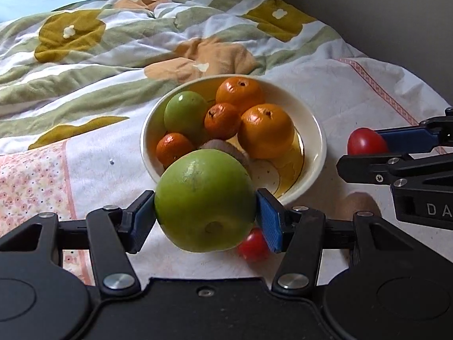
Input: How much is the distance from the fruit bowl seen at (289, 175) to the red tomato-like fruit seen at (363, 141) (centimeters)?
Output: Straight line: 14.2 centimeters.
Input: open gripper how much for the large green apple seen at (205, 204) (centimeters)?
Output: Around 4.6 centimeters across.
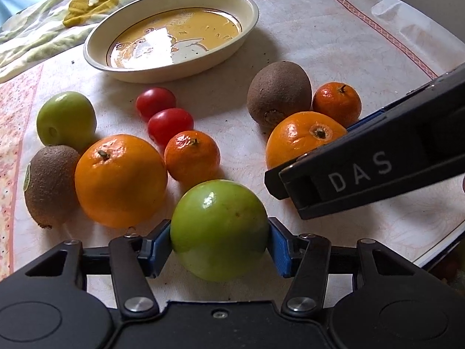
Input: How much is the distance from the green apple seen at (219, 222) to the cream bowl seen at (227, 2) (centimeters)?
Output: Straight line: 30.2 centimeters.
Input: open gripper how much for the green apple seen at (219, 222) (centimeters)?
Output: Around 4.6 centimeters across.
